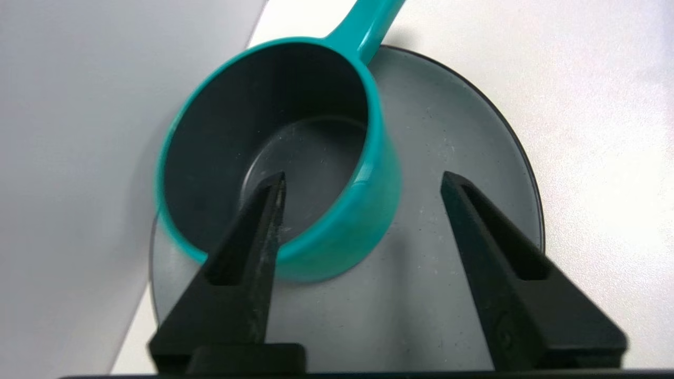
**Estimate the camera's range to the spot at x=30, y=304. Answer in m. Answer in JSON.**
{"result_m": 0.187}

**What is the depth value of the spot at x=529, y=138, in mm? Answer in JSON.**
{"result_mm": 175}

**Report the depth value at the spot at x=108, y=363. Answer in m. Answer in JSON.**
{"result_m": 0.230}

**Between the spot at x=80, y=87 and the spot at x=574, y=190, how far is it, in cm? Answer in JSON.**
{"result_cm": 26.3}

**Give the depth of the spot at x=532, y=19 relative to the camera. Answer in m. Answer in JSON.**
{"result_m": 0.192}

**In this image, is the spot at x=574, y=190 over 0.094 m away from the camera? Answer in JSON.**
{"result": true}

